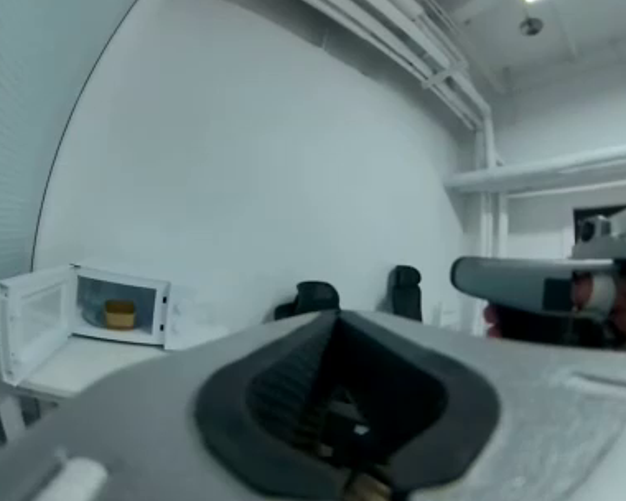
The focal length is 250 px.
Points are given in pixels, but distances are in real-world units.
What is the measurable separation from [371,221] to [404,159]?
751 mm

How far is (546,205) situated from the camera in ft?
6.50

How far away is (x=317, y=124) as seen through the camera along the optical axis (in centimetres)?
158.6

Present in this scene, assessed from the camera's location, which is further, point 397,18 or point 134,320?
point 397,18

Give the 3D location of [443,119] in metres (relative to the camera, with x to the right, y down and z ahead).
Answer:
(1.606, -1.527, 2.491)

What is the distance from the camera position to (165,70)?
1.04 meters

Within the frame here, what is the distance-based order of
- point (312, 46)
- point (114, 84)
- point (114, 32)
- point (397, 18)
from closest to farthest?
point (114, 32)
point (114, 84)
point (397, 18)
point (312, 46)

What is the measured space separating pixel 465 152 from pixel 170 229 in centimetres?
322.7

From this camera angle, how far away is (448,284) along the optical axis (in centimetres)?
261.1

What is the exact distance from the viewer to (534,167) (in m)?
1.63

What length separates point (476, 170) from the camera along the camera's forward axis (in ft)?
7.65

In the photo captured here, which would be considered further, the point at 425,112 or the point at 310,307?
the point at 425,112

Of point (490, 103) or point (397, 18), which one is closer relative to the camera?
point (397, 18)

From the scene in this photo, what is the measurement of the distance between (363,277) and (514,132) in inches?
92.71

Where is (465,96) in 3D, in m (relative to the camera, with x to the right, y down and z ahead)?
(1.651, -1.574, 2.039)

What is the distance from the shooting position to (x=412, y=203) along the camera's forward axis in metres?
2.19

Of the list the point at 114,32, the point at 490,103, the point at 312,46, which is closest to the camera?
the point at 114,32

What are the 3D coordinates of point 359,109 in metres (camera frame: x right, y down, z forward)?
(0.387, -1.141, 1.783)

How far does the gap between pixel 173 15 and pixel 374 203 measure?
1.97 meters

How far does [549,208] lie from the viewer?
1956 mm

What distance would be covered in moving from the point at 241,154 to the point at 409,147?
64.24 inches

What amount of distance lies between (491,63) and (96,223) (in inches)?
150.15

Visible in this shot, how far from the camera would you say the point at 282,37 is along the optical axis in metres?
1.37
